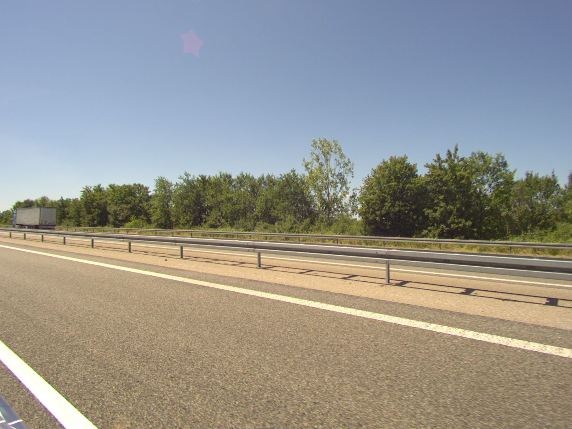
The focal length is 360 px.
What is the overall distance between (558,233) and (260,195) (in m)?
29.1

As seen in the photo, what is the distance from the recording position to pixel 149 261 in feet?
40.5

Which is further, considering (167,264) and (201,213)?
(201,213)

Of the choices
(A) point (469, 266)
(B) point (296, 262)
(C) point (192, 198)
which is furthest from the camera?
(C) point (192, 198)

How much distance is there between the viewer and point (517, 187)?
30.5 m

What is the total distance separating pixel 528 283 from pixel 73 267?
12389 mm

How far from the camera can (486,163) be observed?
28088 mm

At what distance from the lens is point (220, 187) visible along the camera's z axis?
48092 mm

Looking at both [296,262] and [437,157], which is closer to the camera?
[296,262]

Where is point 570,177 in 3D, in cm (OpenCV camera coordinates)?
(2179, -275, 2851)

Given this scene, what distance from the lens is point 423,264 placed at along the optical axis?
7310 mm

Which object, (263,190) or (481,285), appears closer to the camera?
(481,285)

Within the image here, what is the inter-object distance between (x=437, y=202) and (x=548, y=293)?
21911 millimetres

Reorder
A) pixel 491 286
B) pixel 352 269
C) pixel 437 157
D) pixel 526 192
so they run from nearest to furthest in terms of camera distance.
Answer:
pixel 491 286 < pixel 352 269 < pixel 526 192 < pixel 437 157

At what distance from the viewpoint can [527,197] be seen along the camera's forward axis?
26495 millimetres

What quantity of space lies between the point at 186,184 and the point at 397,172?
30.8m

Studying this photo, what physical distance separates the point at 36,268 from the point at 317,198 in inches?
1275

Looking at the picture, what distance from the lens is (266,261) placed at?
41.8 feet

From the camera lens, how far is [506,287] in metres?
7.80

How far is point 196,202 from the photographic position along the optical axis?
49620 mm

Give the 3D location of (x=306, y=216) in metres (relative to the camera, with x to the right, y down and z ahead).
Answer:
(2.04, 0.16, 36.65)

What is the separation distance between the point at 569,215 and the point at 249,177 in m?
34.0

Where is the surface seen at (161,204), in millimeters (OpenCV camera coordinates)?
(-19281, -1526, 54231)
